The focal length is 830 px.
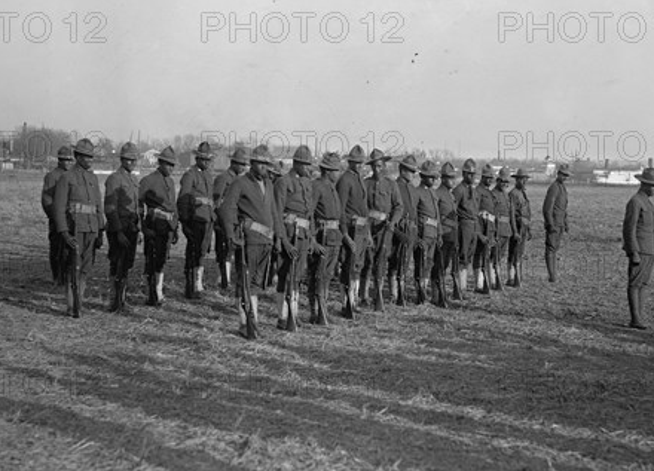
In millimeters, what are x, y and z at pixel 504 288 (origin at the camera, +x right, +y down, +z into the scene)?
(3519, 1060, 16383)

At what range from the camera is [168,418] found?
7106 millimetres

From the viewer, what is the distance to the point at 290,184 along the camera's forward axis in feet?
37.2

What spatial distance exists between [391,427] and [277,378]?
187 centimetres

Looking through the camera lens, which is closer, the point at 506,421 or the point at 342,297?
the point at 506,421

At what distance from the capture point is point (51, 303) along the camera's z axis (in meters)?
12.9

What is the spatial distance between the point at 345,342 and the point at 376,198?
10.4 feet

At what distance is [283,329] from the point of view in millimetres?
11192

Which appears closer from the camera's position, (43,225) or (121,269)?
(121,269)

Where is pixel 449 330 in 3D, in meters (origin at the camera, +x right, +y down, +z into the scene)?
(1.72, 1.33, 11.62)

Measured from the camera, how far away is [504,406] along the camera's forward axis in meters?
7.81

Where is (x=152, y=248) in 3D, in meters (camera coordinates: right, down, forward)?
(-2.68, 0.20, 12.82)

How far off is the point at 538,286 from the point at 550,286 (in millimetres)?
237

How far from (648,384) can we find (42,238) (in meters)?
18.9

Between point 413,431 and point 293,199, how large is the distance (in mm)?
5013

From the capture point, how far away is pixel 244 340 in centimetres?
1046

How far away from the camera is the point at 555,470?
20.1 ft

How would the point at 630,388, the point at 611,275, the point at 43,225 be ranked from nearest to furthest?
the point at 630,388
the point at 611,275
the point at 43,225

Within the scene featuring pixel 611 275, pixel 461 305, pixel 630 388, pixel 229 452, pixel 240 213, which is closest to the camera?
pixel 229 452

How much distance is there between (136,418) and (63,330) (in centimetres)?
419

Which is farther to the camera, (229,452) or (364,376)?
(364,376)

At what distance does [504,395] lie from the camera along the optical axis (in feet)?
26.9

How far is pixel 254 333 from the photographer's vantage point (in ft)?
34.5
